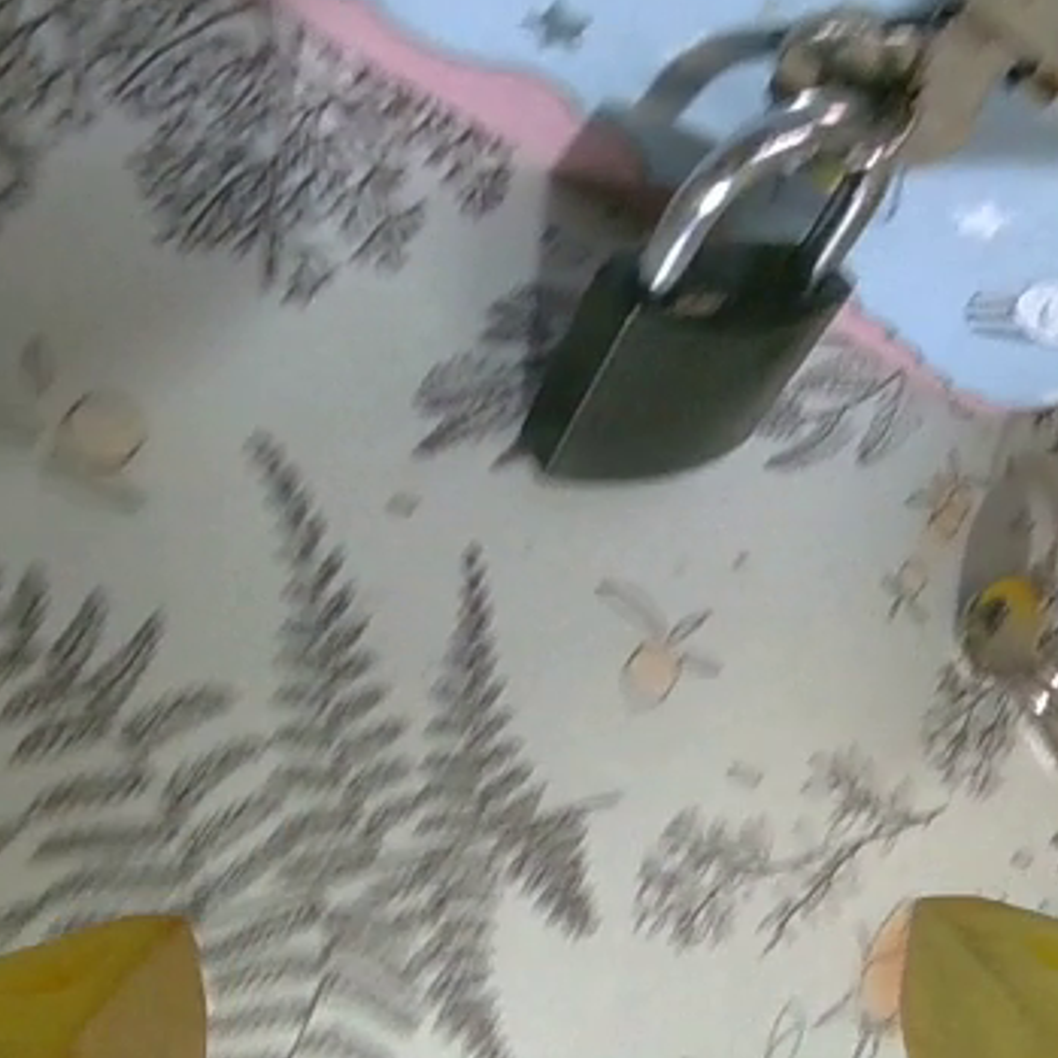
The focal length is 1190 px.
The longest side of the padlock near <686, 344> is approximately 2.0in.
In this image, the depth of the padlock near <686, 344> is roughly 4.8in.
